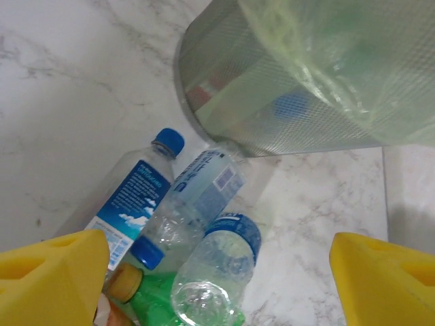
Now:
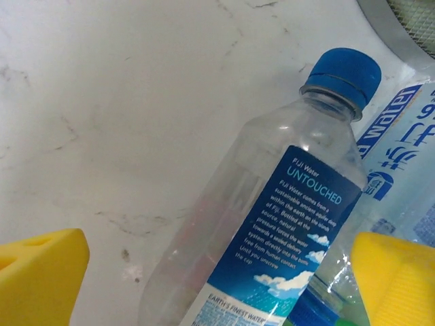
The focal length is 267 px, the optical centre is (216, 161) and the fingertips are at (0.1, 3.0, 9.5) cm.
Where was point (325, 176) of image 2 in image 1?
[154, 173]
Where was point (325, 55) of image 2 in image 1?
[163, 130]
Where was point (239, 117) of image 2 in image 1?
[121, 151]
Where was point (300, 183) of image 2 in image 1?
[143, 174]
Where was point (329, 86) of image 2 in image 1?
[162, 142]
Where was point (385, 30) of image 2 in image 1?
[194, 125]
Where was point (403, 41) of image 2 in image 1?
[201, 131]
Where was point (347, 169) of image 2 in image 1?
[164, 173]
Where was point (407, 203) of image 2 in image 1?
[191, 193]
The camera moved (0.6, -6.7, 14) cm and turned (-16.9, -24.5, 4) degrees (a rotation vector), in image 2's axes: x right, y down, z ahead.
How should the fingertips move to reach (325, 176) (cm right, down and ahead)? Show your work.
Same point in image 1: (154, 173)
Lens distortion: small
Corrected for the turn = (154, 173) rotated by (16.9, 24.5, -4) degrees = (269, 92)
Parallax in y = 92 - 176 = -84 px
Pixels from centre = 92 - 161 = -69 px
Depth = (focal length * move down - pixels from centre * move ahead) / parallax = (267 * (-6.7) - (-69) * 14) / (-84) = (-1788.9 - (-966)) / (-84) = -822.9 / (-84) = 9.8 cm
Right of the camera = (x - centre x) * depth / focal length = (325 - 216) * 9.8 / 267 = 4.0 cm
Down from the camera = (y - centre y) * depth / focal length = (176 - 161) * 9.8 / 267 = 0.6 cm
From the fingertips = (right, down, depth) - fingertips = (4.0, 0.6, 9.8) - (0.1, 3.0, 9.5) = (3.9, -2.4, 0.3) cm
Between the fingers? no
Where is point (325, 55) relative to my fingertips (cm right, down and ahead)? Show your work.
Same point in image 1: (163, 130)
Lens distortion: small
Corrected for the turn = (163, 130) rotated by (16.9, 24.5, -4) degrees = (275, 43)
Parallax in x = 275 - 325 = -50 px
Pixels from centre = 275 - 216 = 59 px
Depth = (focal length * move right - pixels from centre * move ahead) / parallax = (267 * 0.6 - 59 * 14) / (-50) = (160.2 - 826) / (-50) = -665.8 / (-50) = 13.3 cm
Right of the camera = (x - centre x) * depth / focal length = (325 - 216) * 13.3 / 267 = 5.4 cm
Down from the camera = (y - centre y) * depth / focal length = (55 - 161) * 13.3 / 267 = -5.3 cm
From the fingertips = (right, down, depth) - fingertips = (5.4, -5.3, 13.3) - (0.1, 3.0, 9.5) = (5.3, -8.3, 3.8) cm
Between the fingers? no
